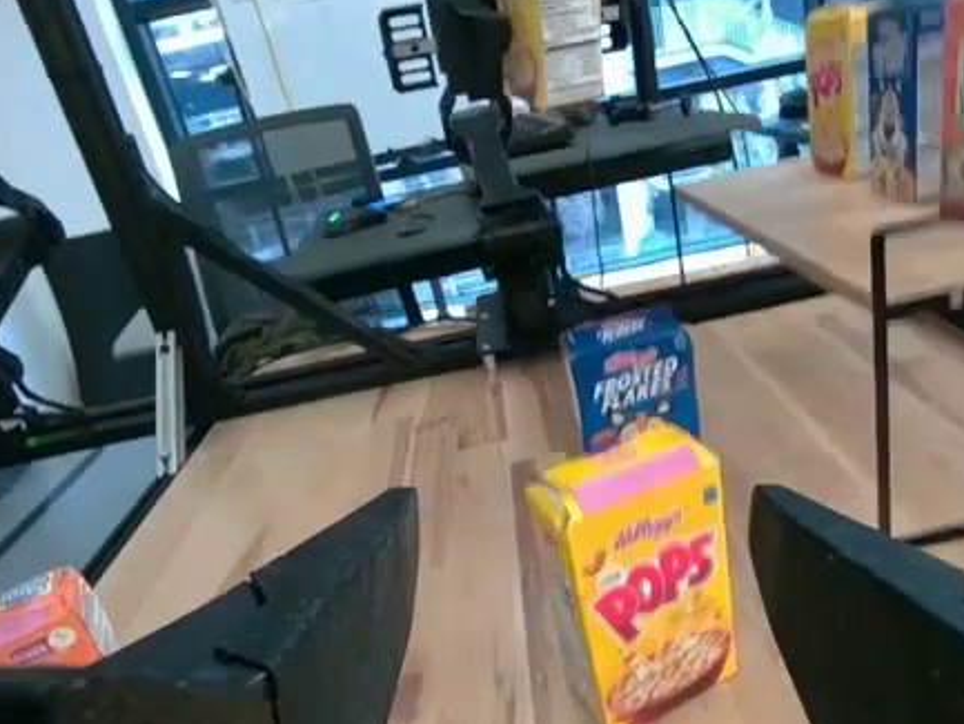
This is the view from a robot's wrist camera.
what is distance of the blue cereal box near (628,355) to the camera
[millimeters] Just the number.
431
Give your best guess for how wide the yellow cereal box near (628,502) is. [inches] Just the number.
3.0
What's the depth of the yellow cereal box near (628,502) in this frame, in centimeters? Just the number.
28.4
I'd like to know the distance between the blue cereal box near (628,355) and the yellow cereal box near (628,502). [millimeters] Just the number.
162
